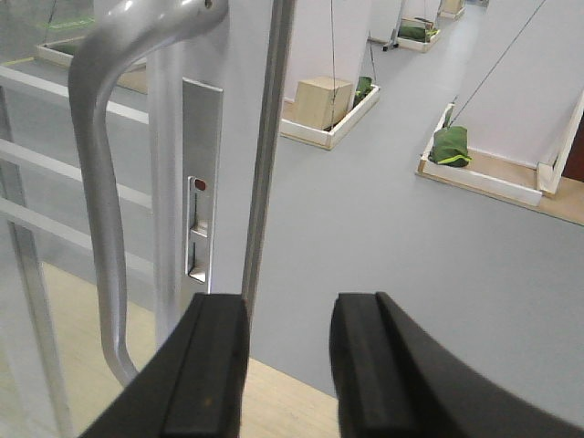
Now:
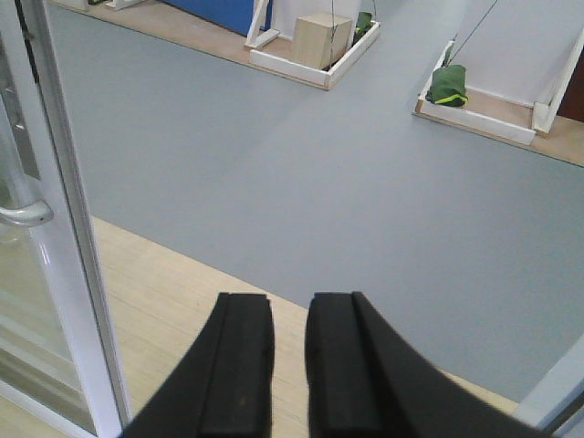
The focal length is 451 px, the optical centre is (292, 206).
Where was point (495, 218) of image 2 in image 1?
[508, 283]
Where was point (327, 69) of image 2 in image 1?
[328, 130]
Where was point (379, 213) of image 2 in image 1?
[385, 276]
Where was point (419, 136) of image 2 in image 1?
[423, 196]
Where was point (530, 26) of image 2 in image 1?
[530, 89]
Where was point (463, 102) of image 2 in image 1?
[466, 163]
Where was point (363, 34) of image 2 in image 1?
[363, 97]
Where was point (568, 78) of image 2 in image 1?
[572, 140]
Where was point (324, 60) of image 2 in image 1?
[325, 121]
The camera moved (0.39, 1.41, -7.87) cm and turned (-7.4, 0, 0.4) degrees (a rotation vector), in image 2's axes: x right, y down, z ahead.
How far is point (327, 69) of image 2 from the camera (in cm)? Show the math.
In image 1: (328, 130)
Lens distortion: small
Corrected for the turn = (328, 130) rotated by (7.4, 0, -0.4) degrees = (328, 68)
Parallax in x = 328 - 327 = 1 px, too small to triangulate
Depth ≈ 277.5 cm
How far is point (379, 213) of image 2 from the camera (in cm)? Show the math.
In image 1: (385, 276)
Lens distortion: small
Corrected for the turn = (385, 276) rotated by (7.4, 0, -0.4) degrees = (384, 217)
Parallax in x = 384 - 379 = 5 px, too small to triangulate
Depth ≈ 185.0 cm
